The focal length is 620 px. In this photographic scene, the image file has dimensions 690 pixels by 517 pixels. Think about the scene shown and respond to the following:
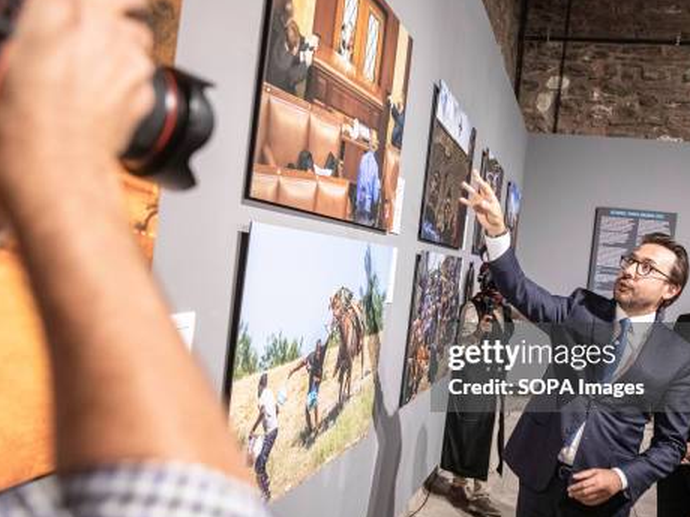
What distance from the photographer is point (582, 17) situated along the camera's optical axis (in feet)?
26.9

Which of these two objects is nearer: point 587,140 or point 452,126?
point 452,126

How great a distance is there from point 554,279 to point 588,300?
517 cm

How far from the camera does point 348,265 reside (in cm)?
210

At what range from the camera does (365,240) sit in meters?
2.28

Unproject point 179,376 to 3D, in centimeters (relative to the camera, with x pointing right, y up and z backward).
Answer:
(-11, -8, -40)

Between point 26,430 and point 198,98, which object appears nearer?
point 198,98

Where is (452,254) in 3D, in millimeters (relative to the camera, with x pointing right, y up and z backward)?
(683, 28, -3976)

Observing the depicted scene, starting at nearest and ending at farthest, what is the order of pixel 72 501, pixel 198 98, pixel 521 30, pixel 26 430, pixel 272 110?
pixel 72 501
pixel 198 98
pixel 26 430
pixel 272 110
pixel 521 30

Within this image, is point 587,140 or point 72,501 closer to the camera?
point 72,501

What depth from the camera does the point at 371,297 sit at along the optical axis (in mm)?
2395

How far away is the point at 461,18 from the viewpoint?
11.2 feet

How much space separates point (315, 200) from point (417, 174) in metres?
1.22

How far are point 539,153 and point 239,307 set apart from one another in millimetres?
6920

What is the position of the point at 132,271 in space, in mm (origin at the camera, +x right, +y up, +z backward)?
(-136, -9, -401)

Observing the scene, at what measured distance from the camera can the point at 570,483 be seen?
231cm

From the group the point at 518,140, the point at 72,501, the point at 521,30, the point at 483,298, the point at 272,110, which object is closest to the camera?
the point at 72,501

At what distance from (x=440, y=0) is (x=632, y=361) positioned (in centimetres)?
180

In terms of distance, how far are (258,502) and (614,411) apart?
2.26 metres

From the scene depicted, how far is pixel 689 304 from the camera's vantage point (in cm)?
729

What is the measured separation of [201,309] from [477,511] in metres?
3.42

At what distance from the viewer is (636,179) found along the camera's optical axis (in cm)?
740

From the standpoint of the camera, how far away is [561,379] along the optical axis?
252 centimetres
